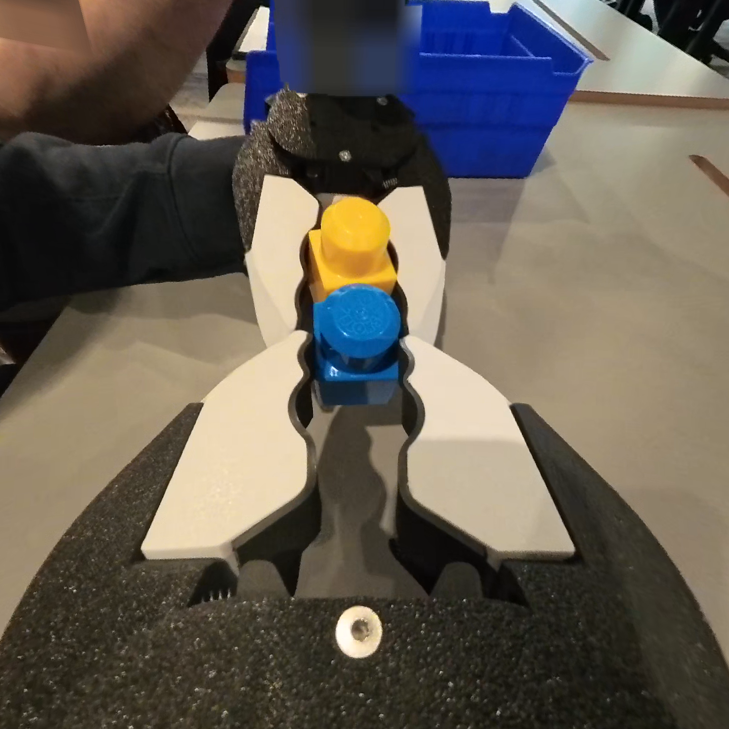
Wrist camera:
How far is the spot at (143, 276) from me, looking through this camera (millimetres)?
Looks like 282 mm.
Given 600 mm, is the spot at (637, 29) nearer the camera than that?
No
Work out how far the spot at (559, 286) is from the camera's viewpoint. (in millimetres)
304 mm, roughly.
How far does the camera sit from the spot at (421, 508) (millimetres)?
The spot at (421, 508) sits about 68 mm away.
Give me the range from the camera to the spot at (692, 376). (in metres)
Its depth is about 0.253 m.
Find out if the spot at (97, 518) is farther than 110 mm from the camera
No
